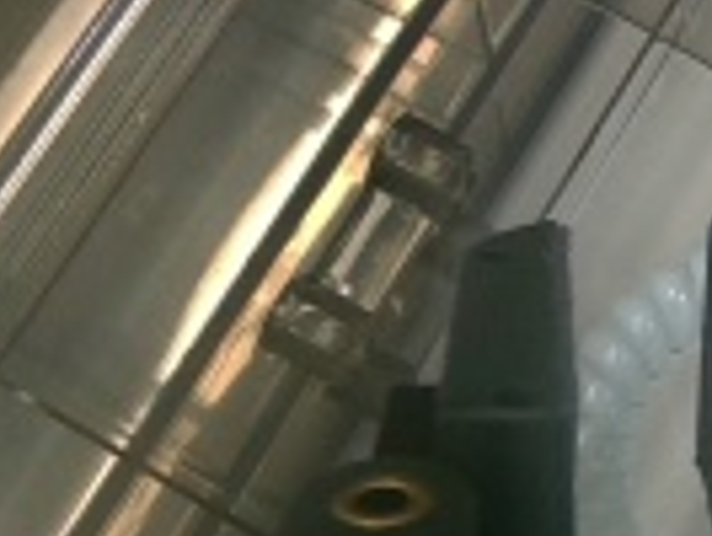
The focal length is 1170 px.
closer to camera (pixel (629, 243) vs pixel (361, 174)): pixel (361, 174)
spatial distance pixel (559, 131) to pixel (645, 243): 2.6 cm
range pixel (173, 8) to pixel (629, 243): 11.1 cm
